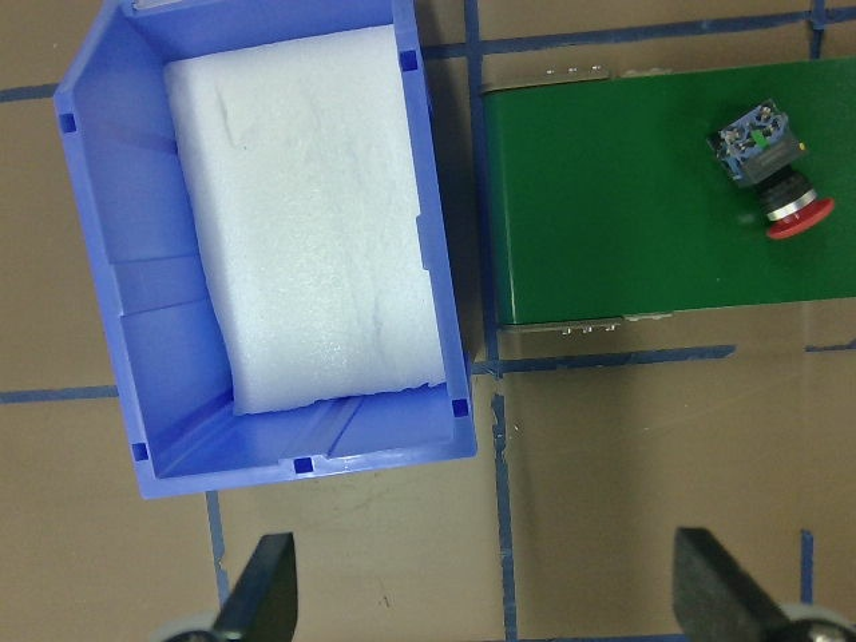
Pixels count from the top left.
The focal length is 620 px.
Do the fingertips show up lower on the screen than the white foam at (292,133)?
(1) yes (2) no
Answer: 1
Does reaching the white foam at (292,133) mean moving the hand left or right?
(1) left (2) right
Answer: 1
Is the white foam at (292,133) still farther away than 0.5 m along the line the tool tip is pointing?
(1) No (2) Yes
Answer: 1
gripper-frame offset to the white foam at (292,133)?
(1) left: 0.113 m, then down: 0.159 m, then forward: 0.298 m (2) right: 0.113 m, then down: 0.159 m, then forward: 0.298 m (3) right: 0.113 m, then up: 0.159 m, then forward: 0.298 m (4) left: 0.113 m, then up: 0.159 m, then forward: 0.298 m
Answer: 4
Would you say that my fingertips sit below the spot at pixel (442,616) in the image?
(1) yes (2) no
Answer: 2
